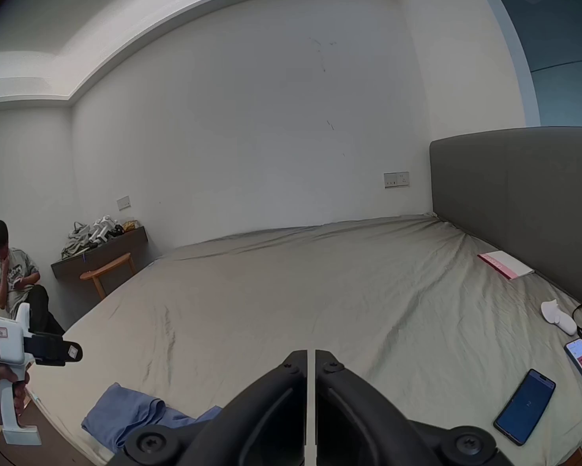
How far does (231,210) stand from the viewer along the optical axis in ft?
5.093

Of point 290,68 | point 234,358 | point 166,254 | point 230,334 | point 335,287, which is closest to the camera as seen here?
point 234,358

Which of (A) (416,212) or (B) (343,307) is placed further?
(A) (416,212)

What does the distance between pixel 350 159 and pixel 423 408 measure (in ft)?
4.466

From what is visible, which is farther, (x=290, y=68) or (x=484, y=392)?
(x=290, y=68)

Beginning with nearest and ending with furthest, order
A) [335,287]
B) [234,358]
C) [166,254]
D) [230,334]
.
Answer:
[234,358], [230,334], [335,287], [166,254]

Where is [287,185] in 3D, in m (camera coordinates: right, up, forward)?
(-0.025, 0.315, 1.459)

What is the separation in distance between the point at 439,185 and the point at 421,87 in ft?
2.288

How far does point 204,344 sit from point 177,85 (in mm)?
1758

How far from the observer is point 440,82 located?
3.071ft

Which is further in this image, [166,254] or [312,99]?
[166,254]

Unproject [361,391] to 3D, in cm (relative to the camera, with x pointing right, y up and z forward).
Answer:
(2.4, -5.5, 6.2)

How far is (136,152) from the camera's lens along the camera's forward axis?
4.972 ft

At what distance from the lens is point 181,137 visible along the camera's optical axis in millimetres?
1449

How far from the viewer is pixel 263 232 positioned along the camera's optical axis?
1.526 m

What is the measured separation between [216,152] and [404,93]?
132.5 centimetres

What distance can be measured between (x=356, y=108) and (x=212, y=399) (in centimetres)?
156.7

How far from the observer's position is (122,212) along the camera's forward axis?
1681 mm

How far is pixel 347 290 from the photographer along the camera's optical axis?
665mm

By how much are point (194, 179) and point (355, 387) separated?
5.550 feet

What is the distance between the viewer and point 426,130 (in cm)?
122.6

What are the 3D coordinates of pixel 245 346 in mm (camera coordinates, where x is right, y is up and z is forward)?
(-118, -276, 500)

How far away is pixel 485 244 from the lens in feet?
2.452
